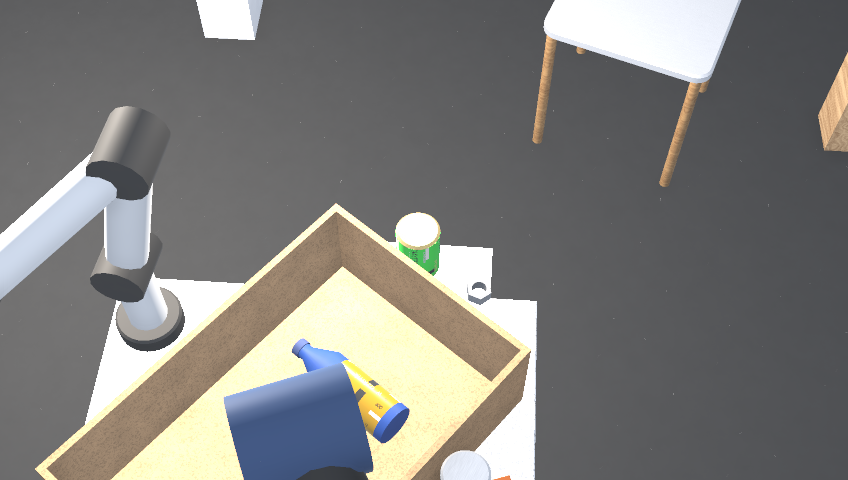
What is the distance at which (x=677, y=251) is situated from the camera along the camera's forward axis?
2.93 meters

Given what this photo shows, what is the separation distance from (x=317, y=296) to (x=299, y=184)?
123.5 cm

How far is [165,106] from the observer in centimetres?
320.5

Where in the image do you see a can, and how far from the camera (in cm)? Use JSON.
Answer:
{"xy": [420, 240], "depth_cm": 178.7}

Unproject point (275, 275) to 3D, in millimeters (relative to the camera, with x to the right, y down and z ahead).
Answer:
(-233, 56, 1709)

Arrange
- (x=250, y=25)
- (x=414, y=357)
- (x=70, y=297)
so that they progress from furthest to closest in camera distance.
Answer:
(x=250, y=25)
(x=70, y=297)
(x=414, y=357)

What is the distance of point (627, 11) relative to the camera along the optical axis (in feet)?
9.13

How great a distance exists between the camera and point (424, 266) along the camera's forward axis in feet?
6.00

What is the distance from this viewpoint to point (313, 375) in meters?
0.84

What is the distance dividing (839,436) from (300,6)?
6.598 feet

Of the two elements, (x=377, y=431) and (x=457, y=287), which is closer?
(x=377, y=431)

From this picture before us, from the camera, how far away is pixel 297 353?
174.6cm

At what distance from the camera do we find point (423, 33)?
3369 millimetres

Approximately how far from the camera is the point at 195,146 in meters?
3.12

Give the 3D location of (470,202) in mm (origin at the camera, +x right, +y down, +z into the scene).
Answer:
(129, -104, 3017)

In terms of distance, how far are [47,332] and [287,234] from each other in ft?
2.19

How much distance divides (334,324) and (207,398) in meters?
0.24
